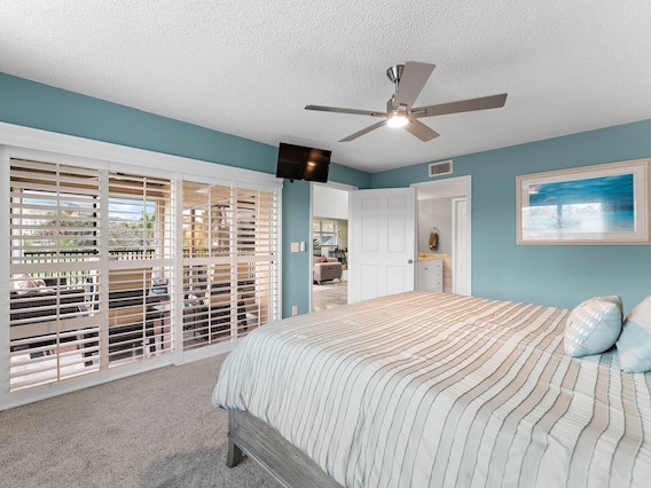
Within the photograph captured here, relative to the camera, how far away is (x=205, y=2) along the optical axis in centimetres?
153

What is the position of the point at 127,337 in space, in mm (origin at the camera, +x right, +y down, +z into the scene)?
(-1811, 855, 2813)

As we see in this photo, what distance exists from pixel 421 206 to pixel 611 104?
15.2 feet

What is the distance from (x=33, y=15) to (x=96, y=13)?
34cm

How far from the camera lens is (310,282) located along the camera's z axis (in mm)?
4153

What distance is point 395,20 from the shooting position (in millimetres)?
1642

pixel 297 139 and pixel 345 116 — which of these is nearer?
pixel 345 116

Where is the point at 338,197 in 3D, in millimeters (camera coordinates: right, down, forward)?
(398, -1419, 9493)

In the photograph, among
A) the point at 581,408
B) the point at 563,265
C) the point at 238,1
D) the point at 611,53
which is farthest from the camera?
the point at 563,265

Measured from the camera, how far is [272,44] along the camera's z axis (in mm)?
1834

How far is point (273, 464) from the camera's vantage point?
1.43m

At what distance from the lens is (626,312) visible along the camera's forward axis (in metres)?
3.21

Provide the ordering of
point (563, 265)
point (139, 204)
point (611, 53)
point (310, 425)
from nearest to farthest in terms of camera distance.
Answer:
point (310, 425) → point (611, 53) → point (139, 204) → point (563, 265)

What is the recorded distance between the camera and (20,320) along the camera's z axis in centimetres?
219

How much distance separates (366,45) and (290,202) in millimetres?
2302

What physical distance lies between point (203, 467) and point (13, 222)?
2.12m

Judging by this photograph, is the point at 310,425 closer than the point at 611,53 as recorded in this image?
Yes

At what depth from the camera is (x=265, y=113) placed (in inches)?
112

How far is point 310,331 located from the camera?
161cm

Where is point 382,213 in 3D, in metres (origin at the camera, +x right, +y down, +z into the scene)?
(0.84, -0.45, 4.61)

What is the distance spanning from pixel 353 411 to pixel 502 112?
2.90m

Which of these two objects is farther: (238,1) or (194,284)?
(194,284)

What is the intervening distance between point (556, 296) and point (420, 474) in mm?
3441
